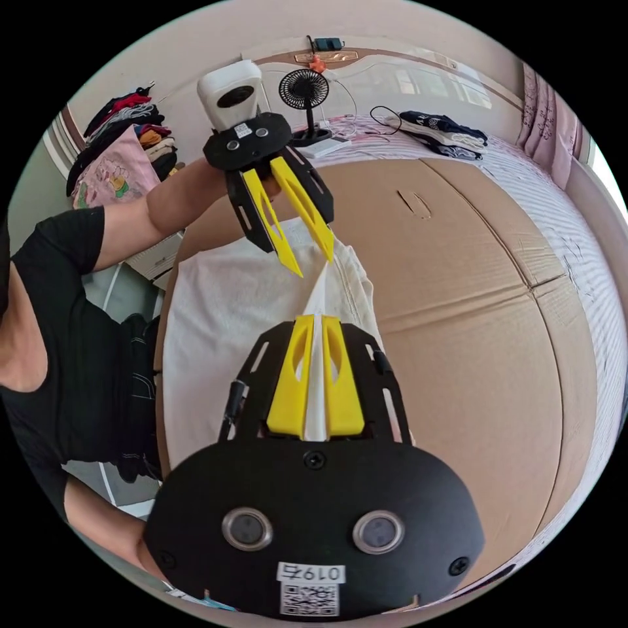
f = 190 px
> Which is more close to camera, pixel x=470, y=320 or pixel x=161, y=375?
pixel x=470, y=320
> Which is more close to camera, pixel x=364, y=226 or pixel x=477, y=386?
pixel x=477, y=386
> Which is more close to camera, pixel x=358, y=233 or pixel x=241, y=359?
pixel x=241, y=359
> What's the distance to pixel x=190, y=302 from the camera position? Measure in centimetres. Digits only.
39.8
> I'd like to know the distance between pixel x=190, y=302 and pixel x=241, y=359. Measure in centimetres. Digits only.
22.5
